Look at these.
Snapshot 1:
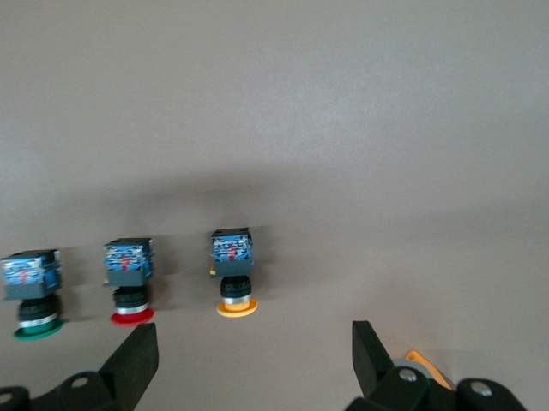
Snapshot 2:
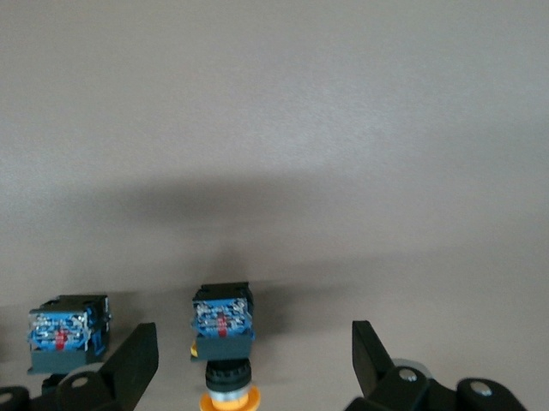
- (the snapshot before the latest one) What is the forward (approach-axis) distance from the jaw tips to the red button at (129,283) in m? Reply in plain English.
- Along the gripper's pointing direction, the red button at (129,283) lies ahead of the fingertips by 0.138 metres.
